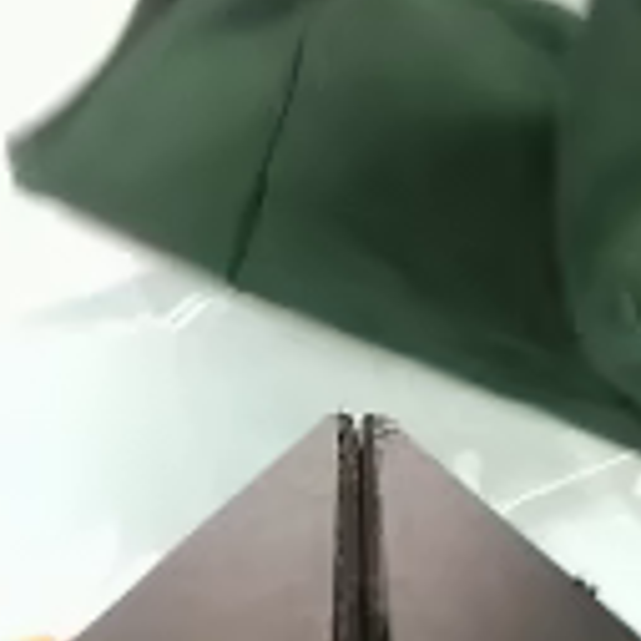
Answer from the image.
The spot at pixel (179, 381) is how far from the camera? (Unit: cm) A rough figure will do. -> 46 cm
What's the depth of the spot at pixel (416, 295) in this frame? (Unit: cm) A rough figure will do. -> 49 cm
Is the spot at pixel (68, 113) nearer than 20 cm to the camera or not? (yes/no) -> no
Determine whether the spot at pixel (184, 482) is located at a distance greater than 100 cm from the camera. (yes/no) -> no
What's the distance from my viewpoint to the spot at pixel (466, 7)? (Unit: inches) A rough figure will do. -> 19 in
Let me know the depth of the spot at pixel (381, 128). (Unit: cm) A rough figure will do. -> 48 cm
